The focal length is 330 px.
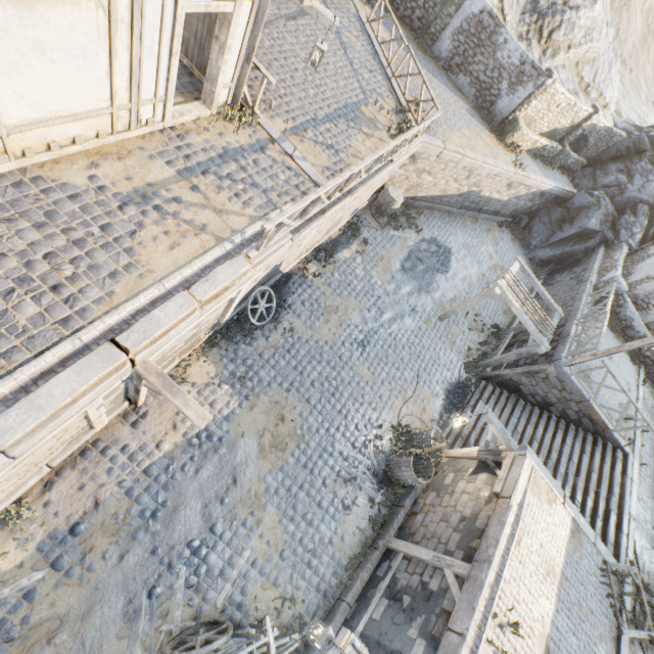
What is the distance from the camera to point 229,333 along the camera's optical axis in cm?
955

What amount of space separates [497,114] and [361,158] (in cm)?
1299

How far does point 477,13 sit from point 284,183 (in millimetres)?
16630

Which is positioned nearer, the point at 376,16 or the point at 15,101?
the point at 15,101

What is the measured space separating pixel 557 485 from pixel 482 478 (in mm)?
1970

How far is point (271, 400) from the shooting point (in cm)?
940

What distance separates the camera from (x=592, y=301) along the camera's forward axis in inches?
580

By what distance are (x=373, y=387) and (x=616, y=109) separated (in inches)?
3848

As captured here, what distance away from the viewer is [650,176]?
20.1 m

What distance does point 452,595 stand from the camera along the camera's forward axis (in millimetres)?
7004

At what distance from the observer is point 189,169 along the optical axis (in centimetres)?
704

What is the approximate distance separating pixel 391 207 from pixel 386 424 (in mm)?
9657

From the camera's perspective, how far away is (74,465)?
677 cm

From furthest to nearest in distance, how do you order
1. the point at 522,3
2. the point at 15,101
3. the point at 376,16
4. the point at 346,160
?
the point at 522,3 → the point at 376,16 → the point at 346,160 → the point at 15,101

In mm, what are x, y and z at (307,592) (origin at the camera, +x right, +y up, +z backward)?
(-486, -6472, -7980)

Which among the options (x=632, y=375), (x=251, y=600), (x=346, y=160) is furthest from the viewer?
(x=632, y=375)

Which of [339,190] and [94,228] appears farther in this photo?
[339,190]

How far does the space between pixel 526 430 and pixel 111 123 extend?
15.3 metres

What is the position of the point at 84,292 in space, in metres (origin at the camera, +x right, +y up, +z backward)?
(-3.80, 0.54, -5.12)

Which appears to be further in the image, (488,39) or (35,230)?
(488,39)

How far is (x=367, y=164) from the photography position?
855 centimetres

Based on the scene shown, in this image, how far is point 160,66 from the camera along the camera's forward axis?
5.94 meters

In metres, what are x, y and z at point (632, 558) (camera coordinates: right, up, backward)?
(8.77, -6.65, -9.40)
